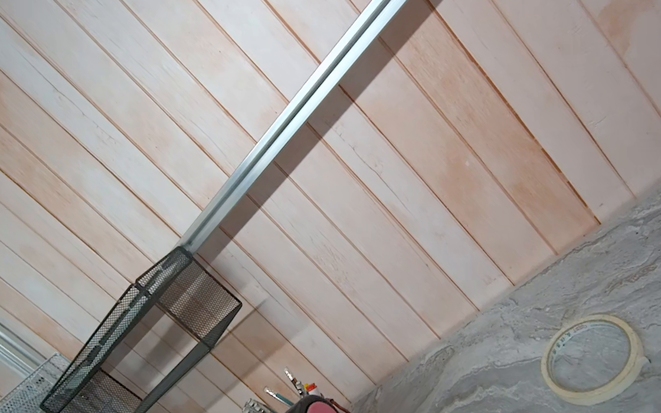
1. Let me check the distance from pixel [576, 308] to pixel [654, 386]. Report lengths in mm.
132 millimeters
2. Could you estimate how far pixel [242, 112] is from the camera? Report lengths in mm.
604 millimeters
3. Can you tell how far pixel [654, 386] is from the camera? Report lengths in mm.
303 millimeters
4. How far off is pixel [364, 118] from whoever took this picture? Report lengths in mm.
562 millimeters
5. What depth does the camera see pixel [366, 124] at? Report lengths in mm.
563 millimeters
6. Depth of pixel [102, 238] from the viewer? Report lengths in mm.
722 millimeters
